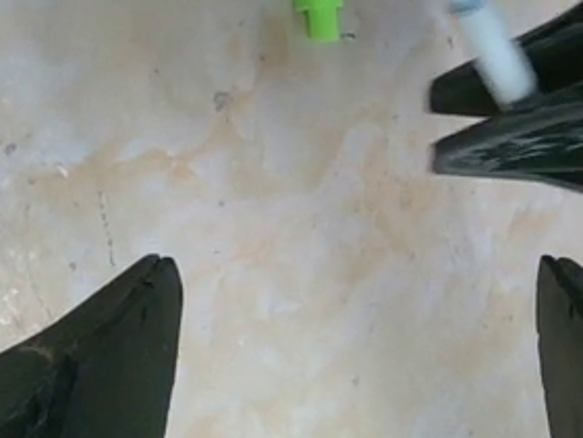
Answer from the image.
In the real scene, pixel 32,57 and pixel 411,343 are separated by 0.174 m, point to point.
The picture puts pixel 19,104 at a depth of 0.234 m.
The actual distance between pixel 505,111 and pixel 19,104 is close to 0.123 m.
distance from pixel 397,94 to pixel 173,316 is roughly 0.200 m
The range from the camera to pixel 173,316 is 0.142 m.
